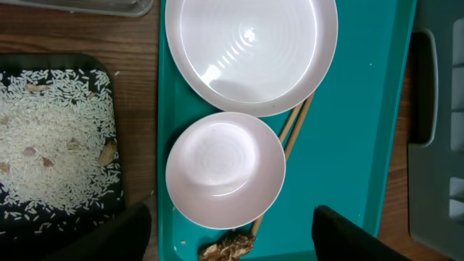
What move do the gripper fingers need, in their own frame, to reach the brown food scrap @ x=226, y=246? Tell me briefly.
That's 7 mm left, 170 mm down and 117 mm forward.
What two moves in the plane perpendicular to the gripper's axis would put the TCP in line with the white plate @ x=249, y=50? Tell me briefly.
Move 19 mm right and 38 mm up.
Compute the distance between the fingertips and the pink bowl @ x=225, y=170. Tell me briefly.
It's 179 mm.
how much further forward from the jaw tips to the white plate @ x=249, y=50
Tell me briefly.
About 200 mm, forward only.
